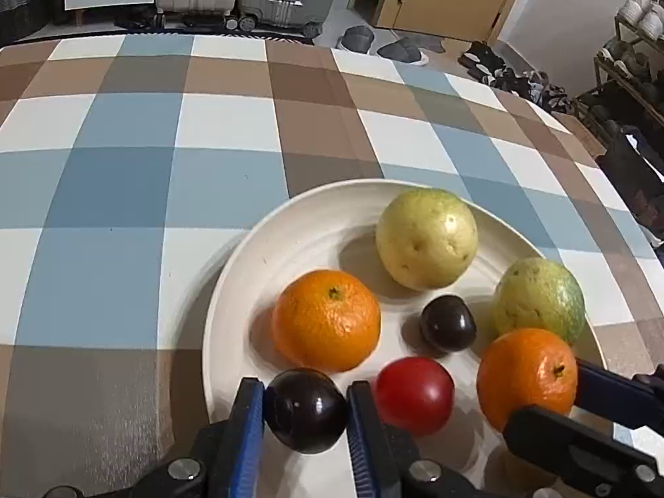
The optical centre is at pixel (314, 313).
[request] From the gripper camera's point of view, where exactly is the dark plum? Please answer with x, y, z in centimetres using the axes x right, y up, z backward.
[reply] (0.0, -3.6, -11.2)
